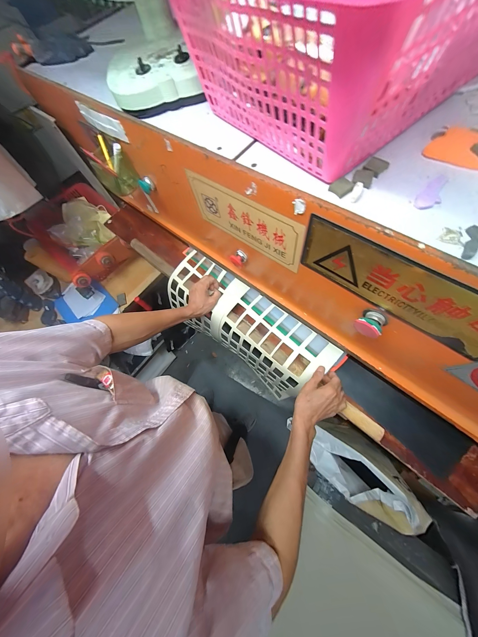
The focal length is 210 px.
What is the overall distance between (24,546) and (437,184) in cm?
50.6

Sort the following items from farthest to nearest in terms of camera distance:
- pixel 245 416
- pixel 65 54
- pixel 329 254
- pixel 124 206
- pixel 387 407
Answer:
pixel 245 416, pixel 124 206, pixel 65 54, pixel 387 407, pixel 329 254

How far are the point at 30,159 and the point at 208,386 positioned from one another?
5.492 feet

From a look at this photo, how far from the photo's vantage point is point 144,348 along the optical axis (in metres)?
1.374

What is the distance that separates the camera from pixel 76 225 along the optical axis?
1.025m

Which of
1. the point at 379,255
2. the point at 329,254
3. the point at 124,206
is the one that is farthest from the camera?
the point at 124,206

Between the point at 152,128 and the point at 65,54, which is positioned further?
the point at 65,54

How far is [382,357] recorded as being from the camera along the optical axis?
464 millimetres

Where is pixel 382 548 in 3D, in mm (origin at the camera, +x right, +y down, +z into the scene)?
(450, 724, 660)

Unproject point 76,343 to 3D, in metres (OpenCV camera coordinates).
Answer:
(-0.266, 0.041, 0.343)

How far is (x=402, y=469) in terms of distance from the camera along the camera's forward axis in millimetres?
995

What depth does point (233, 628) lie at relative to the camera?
0.663ft

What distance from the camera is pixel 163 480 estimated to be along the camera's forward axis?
24.3cm

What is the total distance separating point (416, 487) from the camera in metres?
0.902

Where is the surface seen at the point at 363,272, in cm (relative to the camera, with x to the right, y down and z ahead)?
(17.5, -6.5, 29.6)

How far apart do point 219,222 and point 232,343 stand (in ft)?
1.183

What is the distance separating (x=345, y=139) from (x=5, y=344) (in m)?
0.468

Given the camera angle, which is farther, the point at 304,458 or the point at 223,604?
the point at 304,458

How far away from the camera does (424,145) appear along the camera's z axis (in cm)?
28.6

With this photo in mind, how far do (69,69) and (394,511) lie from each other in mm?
1685

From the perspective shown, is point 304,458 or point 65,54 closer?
point 304,458

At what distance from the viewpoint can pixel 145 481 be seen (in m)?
0.227

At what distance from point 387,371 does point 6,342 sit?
0.647 metres
